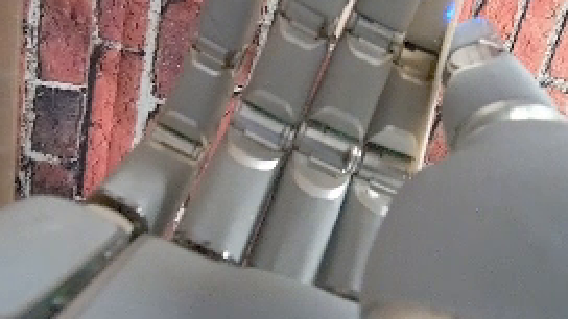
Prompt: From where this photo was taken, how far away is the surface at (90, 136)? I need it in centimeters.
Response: 63.4 centimeters.

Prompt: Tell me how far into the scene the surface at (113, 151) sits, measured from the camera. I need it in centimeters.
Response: 64.7 centimeters.

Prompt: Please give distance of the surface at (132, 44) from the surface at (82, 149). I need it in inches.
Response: 5.7 inches.

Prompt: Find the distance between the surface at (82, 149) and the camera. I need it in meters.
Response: 0.634 meters.

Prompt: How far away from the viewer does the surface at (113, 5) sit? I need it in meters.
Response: 0.589 meters.

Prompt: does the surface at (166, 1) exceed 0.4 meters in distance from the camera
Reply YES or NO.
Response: YES.

